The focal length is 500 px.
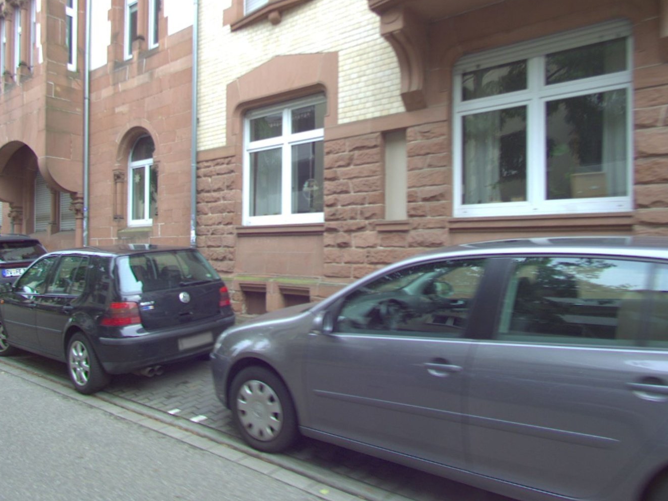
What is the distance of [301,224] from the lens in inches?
304

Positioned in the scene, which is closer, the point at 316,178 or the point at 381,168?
the point at 381,168

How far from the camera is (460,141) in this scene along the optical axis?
6529mm

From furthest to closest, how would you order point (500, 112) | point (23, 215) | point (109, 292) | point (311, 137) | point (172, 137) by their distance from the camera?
point (23, 215), point (172, 137), point (311, 137), point (500, 112), point (109, 292)

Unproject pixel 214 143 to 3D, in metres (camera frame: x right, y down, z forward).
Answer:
(-2.14, -1.86, 8.78)

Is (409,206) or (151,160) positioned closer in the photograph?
(409,206)

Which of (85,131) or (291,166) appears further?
(85,131)

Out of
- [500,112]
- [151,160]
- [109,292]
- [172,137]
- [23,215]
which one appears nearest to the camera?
[109,292]

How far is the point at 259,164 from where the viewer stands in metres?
9.08

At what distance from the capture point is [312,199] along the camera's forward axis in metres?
8.56

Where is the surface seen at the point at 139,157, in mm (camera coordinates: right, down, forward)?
(-4483, -2086, 11131)

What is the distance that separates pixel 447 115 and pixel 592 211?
1978 mm

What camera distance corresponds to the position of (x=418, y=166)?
6545mm

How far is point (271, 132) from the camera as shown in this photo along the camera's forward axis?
9.15 metres

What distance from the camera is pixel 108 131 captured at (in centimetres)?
1086

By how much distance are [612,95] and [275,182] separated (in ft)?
16.7

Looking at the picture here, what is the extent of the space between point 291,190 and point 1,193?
32.4 ft

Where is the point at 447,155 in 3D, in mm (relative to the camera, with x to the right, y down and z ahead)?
(1392, -1158, 6401)

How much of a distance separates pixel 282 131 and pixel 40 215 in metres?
8.75

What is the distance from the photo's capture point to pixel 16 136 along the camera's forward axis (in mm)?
11521

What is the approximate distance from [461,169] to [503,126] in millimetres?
806

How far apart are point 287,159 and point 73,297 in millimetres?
4185

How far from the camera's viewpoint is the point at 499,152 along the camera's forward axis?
6.73 meters
